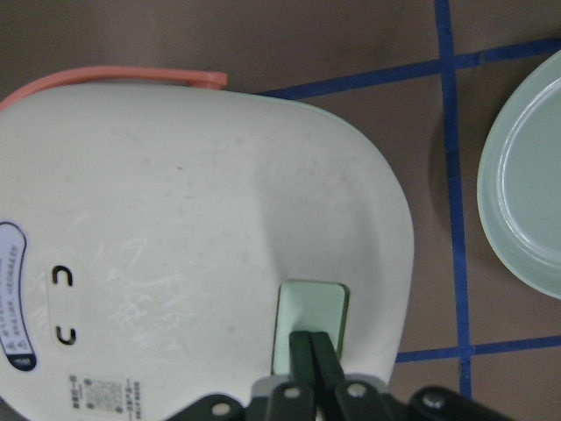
(1) whats closer to the camera the point at 121,22 or the point at 259,386
Solution: the point at 259,386
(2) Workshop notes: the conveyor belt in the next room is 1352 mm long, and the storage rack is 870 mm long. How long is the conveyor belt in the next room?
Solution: 1352 mm
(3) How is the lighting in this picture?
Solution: The lighting is rather dim and soft, with faint shadows.
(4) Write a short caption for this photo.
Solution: A dark gripper reaches down to a pale green block on a large white surface, with blue tape lines on the brown surface beside it.
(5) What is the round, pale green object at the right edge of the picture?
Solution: A plate or shallow dish
